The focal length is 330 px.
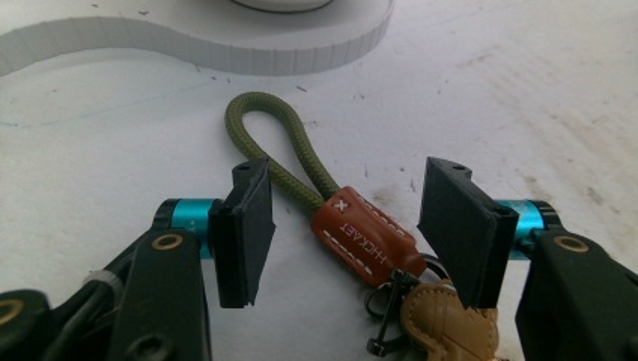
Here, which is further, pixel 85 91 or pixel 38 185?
pixel 85 91

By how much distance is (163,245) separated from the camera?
63 millimetres

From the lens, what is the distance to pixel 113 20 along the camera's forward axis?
0.153m

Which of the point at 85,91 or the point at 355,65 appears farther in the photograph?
the point at 355,65

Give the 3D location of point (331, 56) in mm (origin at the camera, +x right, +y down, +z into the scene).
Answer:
(7, -66, 172)

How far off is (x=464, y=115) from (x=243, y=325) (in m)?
0.149

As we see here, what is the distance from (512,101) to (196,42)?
0.575ft

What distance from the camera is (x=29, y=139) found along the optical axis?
12.5cm

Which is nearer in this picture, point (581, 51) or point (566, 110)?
point (566, 110)

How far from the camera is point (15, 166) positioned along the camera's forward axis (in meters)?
0.119

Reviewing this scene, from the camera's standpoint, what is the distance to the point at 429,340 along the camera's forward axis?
0.314ft

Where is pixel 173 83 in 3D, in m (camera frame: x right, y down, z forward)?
(-0.069, -0.046, 0.153)

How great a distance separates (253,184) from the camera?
0.083 m

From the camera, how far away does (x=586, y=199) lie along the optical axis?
0.155 meters

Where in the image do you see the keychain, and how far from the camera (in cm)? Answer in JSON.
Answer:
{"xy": [361, 242], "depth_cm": 11.0}

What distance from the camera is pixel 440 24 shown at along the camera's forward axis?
0.225 metres

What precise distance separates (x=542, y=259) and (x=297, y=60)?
13.8 centimetres

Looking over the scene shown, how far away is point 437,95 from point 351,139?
0.064m
